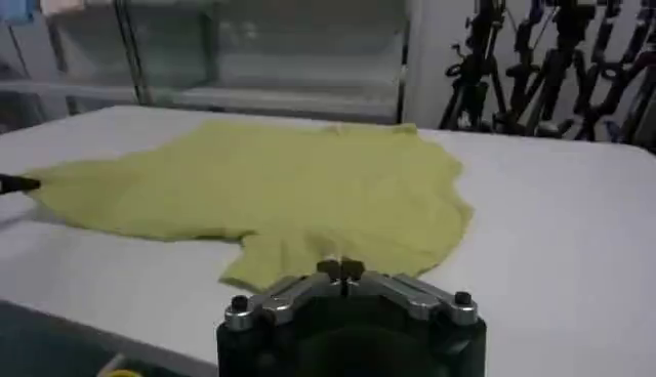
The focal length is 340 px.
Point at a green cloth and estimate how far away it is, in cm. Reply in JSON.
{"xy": [338, 192], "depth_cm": 44.6}
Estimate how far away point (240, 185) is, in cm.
46.4
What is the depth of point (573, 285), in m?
0.294
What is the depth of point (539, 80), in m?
1.124
